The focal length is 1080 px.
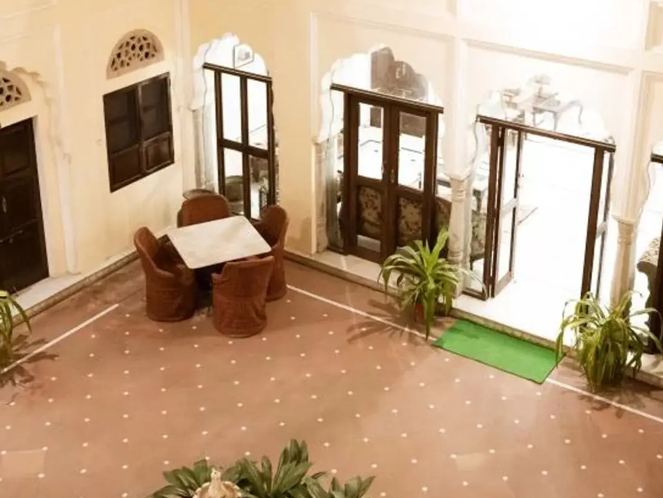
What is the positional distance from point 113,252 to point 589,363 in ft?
17.2

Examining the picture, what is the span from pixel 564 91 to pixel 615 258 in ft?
5.25

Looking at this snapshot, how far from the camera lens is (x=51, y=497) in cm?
853

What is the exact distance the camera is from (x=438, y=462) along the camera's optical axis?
353 inches

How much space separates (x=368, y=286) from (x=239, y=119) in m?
2.47

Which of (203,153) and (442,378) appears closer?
(442,378)

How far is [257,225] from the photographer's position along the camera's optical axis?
11952mm

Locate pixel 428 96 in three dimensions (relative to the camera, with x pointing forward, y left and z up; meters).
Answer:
(10.81, -0.97, 1.54)

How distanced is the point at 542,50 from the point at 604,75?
0.62 metres

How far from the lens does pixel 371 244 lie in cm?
1198

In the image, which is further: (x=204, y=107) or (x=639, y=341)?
(x=204, y=107)

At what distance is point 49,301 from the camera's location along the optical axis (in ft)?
36.6

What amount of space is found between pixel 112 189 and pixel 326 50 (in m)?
2.81

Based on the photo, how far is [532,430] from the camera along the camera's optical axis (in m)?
9.39

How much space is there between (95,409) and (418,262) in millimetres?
3385

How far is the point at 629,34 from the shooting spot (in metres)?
9.27

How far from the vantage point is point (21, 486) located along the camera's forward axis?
341 inches

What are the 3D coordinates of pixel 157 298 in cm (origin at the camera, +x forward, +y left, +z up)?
(1083, 172, -47)

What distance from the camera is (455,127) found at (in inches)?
415

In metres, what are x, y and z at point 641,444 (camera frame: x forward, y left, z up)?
(9.25, -2.56, -1.59)
